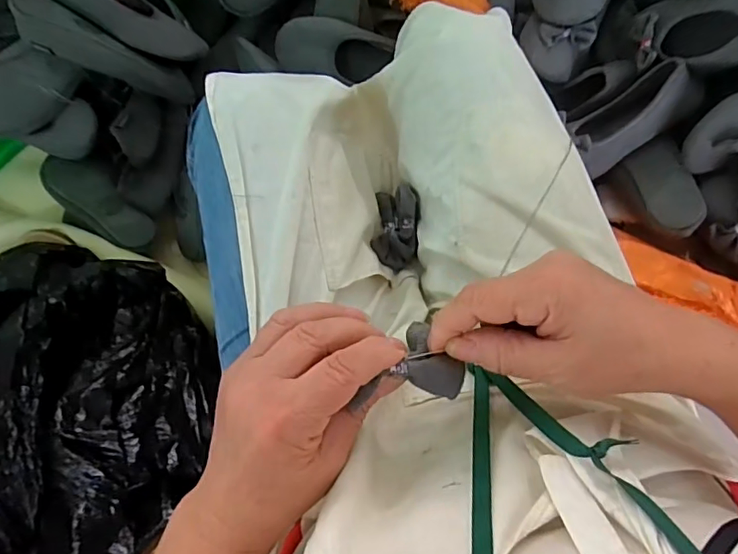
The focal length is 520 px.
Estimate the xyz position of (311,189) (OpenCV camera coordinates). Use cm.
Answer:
(-4.8, -7.4, 44.3)

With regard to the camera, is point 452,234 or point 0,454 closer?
point 452,234

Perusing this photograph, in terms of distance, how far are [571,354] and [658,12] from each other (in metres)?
0.616

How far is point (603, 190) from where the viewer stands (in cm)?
71.0

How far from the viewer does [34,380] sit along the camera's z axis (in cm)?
58.7

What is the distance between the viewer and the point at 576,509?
8.59 inches

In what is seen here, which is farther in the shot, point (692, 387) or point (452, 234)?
point (452, 234)

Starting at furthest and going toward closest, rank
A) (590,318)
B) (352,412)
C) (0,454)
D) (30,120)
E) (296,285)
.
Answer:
(30,120), (0,454), (296,285), (352,412), (590,318)

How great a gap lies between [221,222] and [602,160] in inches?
18.56

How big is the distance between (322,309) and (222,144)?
0.213m

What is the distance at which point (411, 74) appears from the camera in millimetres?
456

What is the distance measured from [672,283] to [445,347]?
38.3 cm

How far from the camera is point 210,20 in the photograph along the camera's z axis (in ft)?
2.853

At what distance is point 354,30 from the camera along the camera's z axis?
736 millimetres

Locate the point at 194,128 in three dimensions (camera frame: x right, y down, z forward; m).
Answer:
(-0.151, -0.129, 0.459)

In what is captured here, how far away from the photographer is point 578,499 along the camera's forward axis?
22.3 centimetres

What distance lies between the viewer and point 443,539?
0.228 metres

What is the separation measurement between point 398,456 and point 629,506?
0.133 m

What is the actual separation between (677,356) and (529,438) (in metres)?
0.084

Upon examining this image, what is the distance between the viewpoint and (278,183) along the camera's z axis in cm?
42.5

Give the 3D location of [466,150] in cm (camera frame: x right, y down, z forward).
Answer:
(7.9, -10.3, 41.8)

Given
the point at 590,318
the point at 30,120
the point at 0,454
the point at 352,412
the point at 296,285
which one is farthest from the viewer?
the point at 30,120

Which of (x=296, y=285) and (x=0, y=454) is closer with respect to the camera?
(x=296, y=285)
